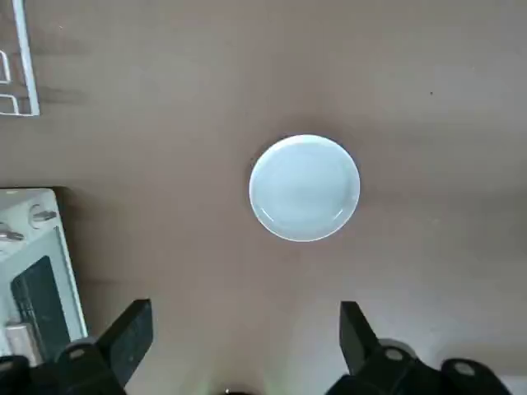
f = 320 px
Q: Set the gripper width for the plate: how wide is it? No need to be exact.
A: 19 cm
Q: I'd like the distance from the camera to the plate. No need to be exact.
A: 55 cm
